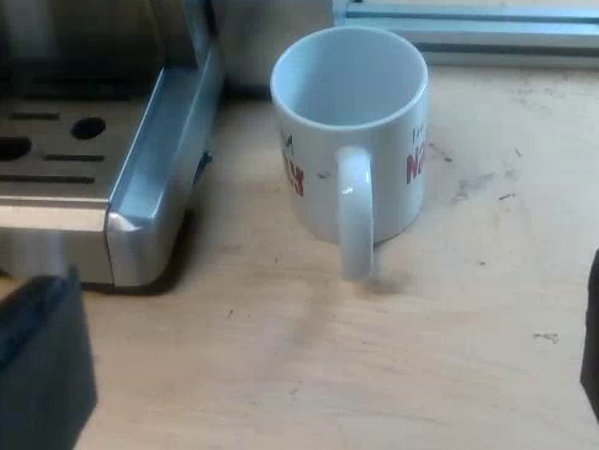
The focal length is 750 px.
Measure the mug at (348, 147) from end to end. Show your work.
True size ~ 13.8 cm
Opposite edges: (348, 26), (348, 279)
Size in the image = 279 - 26 = 253 px
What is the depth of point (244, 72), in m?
0.507
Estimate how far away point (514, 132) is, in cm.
48.0
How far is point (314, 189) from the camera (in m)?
0.398
